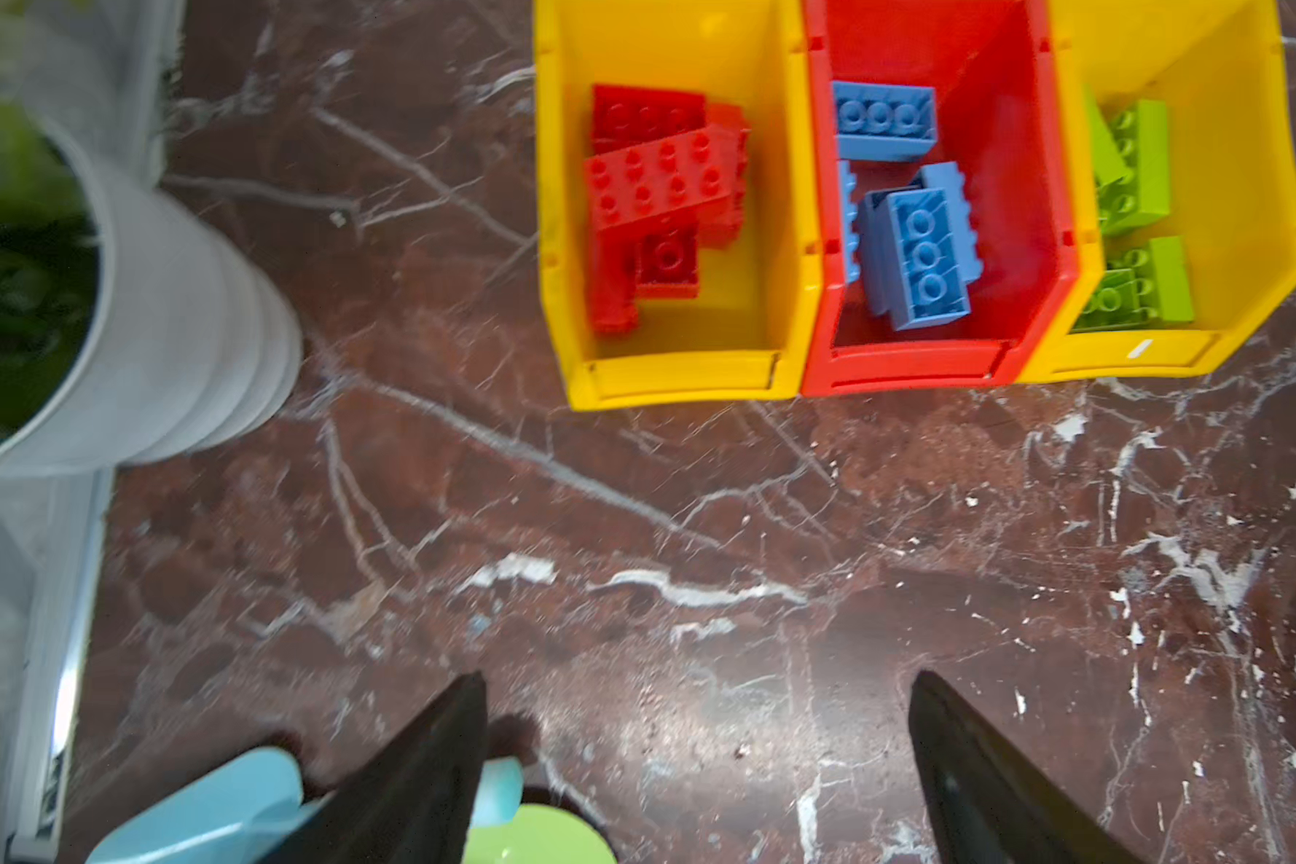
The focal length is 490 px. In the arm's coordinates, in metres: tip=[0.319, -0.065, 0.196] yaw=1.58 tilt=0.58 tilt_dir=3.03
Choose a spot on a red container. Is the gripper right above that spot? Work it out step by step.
Red container: pixel (908, 369)
Going straight down, the gripper lands at: (665, 558)
Error right in the image ≈ 0.127 m
Error up in the image ≈ 0.095 m
Image right, in the arm's axes = (cos(yaw), sin(yaw)) = (cos(1.58), sin(1.58)) = (-0.009, 1.000)
Image up, in the arm's axes = (-sin(yaw), cos(yaw)) = (-1.000, -0.009)
Move = error right × image right + error up × image up = 0.127 × (-0.009, 1.000) + 0.095 × (-1.000, -0.009) = (-0.096, 0.126) m
New position = tip + move = (0.319, -0.065) + (-0.096, 0.126) = (0.223, 0.061) m
Length of the move = √((-0.096)² + 0.126²) = 0.158 m
Lined up (within 0.02 m)? 0.158 ≥ 0.02, so no
